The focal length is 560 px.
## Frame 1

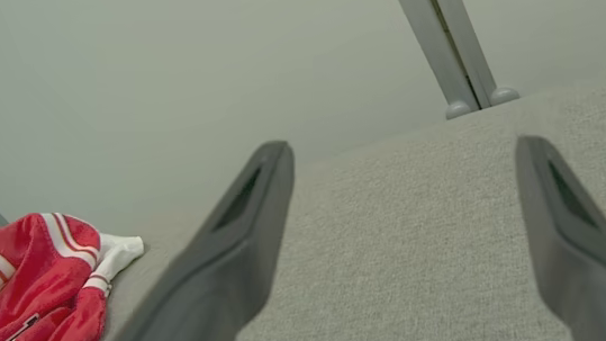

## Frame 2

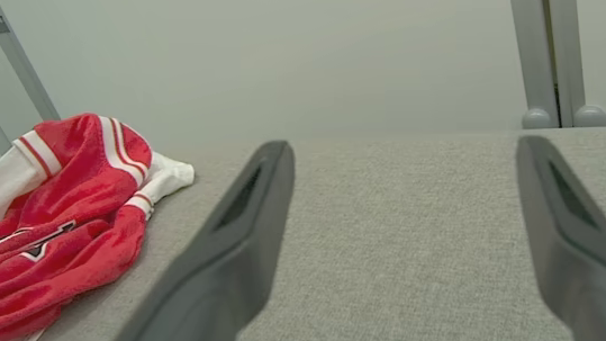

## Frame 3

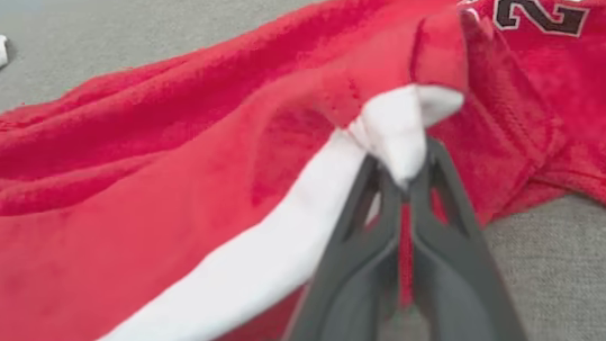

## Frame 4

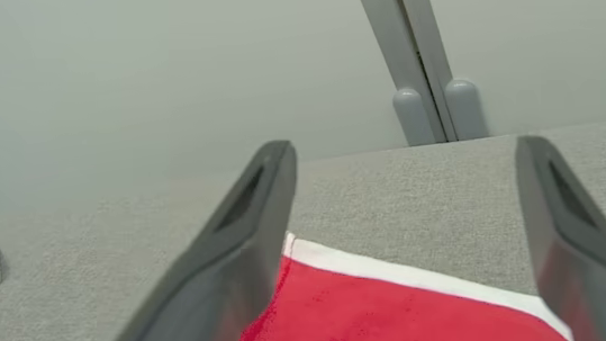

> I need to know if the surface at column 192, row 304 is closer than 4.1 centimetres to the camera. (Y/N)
N
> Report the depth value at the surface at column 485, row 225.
32.1 centimetres
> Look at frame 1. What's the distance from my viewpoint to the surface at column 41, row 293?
51.6 centimetres
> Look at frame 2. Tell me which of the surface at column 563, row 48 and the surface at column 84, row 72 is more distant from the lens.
the surface at column 84, row 72
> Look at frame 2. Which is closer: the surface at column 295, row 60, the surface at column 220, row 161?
the surface at column 220, row 161
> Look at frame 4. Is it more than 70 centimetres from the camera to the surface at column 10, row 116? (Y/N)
Y
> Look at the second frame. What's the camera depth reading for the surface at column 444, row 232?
34.3 centimetres
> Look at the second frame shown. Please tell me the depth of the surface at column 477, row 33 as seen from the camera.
69.2 centimetres
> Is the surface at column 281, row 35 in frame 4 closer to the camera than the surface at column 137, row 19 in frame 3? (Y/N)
N
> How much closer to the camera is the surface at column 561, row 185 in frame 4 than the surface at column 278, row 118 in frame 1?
80.5 centimetres
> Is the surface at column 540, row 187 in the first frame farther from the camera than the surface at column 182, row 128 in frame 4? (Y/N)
N
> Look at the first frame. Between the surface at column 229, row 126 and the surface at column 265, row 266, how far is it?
85.3 centimetres
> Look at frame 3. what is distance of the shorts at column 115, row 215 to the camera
18.4 centimetres
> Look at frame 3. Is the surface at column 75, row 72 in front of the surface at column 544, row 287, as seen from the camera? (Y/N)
N
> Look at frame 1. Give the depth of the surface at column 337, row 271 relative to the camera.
37.3 centimetres
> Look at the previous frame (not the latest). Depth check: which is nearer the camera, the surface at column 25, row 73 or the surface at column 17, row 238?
the surface at column 17, row 238
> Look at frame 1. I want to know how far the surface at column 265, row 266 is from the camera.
9.4 centimetres
